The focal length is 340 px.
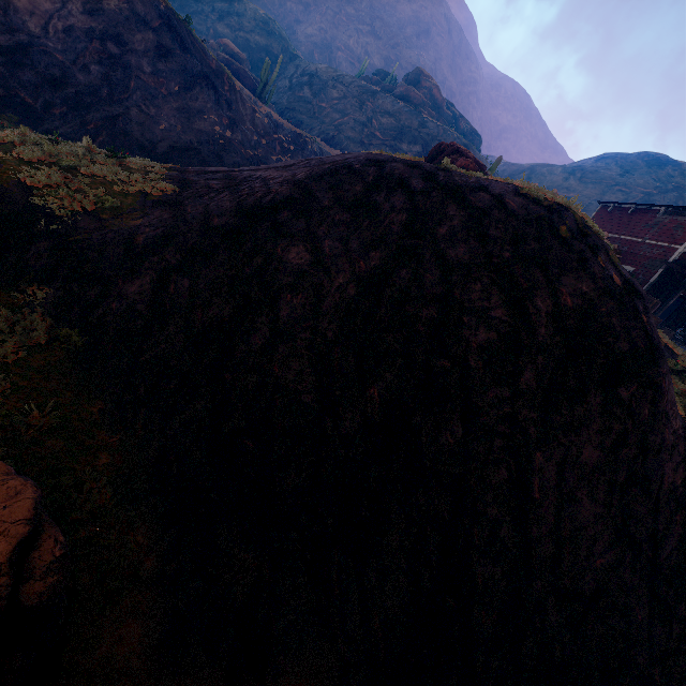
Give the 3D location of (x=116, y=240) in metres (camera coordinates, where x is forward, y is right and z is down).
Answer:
(8.34, -5.51, -2.49)

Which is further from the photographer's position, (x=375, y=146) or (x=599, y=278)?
(x=375, y=146)

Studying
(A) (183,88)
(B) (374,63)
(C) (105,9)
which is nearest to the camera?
(C) (105,9)

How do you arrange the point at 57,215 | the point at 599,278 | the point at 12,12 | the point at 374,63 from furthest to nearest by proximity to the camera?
1. the point at 374,63
2. the point at 12,12
3. the point at 57,215
4. the point at 599,278

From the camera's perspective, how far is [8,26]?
682 inches

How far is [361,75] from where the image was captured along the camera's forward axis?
179 feet

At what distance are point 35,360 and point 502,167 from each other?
77.3 metres

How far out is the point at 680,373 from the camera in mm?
12188

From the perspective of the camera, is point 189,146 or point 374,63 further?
point 374,63

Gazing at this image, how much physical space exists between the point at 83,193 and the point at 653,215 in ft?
93.0

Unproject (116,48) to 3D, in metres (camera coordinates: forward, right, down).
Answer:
(19.95, -13.19, -17.12)

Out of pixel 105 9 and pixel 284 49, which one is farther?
pixel 284 49

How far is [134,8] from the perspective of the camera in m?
21.0

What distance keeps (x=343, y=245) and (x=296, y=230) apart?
1.44 meters

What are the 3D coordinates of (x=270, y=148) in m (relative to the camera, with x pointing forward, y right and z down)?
(29.34, -6.19, -16.64)

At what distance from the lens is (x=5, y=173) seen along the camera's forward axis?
334 inches

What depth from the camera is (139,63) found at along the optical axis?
68.5 ft

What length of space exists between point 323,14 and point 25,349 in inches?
3550

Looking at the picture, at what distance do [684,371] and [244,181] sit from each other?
1703 cm

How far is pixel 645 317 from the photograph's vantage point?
292 inches

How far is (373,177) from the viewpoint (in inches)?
424

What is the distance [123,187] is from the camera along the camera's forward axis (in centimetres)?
1046

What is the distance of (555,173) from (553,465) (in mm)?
70307
